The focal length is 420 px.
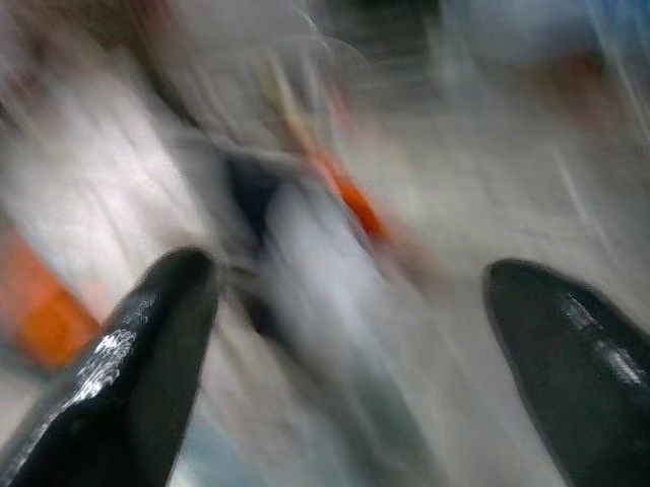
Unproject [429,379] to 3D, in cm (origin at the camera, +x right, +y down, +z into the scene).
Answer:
(20.0, 27.9, 83.0)

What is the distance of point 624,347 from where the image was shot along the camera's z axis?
62 mm

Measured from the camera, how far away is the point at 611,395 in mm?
61

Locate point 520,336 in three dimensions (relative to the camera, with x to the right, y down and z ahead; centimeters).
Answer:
(4.0, 2.0, 8.7)

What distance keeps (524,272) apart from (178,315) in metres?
0.068

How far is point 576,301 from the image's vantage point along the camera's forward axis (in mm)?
71

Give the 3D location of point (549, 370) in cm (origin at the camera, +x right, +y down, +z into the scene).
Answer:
(4.1, 2.4, 7.6)

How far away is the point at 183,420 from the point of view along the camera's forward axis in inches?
3.08

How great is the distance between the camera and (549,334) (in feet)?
0.253

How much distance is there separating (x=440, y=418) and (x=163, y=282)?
85.8 cm

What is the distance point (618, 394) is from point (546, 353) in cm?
1.8

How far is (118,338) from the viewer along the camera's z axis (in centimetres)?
6.1

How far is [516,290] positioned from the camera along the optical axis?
0.087 meters

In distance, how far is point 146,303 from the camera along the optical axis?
67 mm

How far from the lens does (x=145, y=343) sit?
0.203 feet

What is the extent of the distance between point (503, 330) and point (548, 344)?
0.65 inches
